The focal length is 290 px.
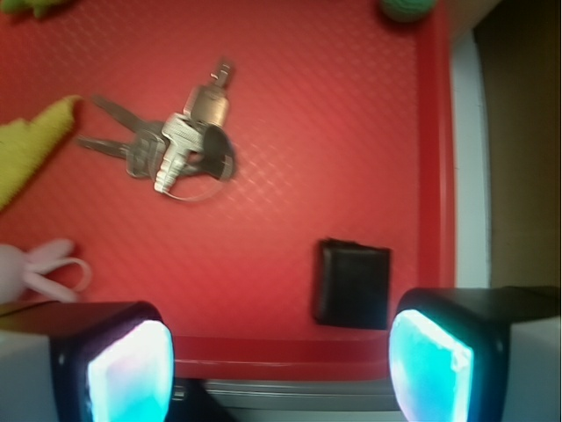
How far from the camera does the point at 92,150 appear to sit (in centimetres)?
20.3

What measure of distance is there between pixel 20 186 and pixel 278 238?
0.623 feet

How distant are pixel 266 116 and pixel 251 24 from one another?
7.7 cm

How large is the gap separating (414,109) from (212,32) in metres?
0.170

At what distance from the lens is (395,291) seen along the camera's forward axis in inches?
8.18

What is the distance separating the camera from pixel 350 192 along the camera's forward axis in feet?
0.705

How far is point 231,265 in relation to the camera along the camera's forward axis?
207 millimetres

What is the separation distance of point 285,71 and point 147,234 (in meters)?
0.160

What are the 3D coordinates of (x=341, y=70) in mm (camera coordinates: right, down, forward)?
(58, -113, 223)

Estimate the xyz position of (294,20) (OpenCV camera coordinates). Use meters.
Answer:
(0.022, -0.156, 0.224)

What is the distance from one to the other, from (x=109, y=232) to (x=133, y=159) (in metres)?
0.054

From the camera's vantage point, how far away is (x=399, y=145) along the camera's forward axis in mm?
219

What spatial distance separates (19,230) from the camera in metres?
0.194

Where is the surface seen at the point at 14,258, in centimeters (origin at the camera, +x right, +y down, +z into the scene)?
(-16.8, 2.8, 17.9)

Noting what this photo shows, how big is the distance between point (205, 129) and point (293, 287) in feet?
0.423

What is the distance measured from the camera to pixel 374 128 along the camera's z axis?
220 millimetres

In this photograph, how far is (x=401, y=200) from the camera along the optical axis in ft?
0.706

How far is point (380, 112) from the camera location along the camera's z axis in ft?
0.725
